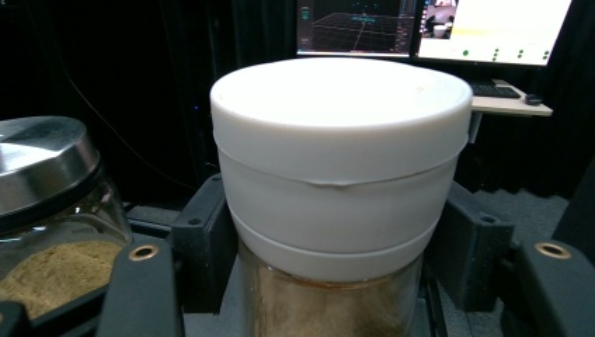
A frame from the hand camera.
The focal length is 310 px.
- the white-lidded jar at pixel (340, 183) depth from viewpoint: 2.2 in
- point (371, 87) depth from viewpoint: 2.7 in
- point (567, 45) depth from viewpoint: 63.1 in
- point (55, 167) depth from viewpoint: 6.1 in
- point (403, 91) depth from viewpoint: 2.5 in
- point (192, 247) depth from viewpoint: 2.8 in
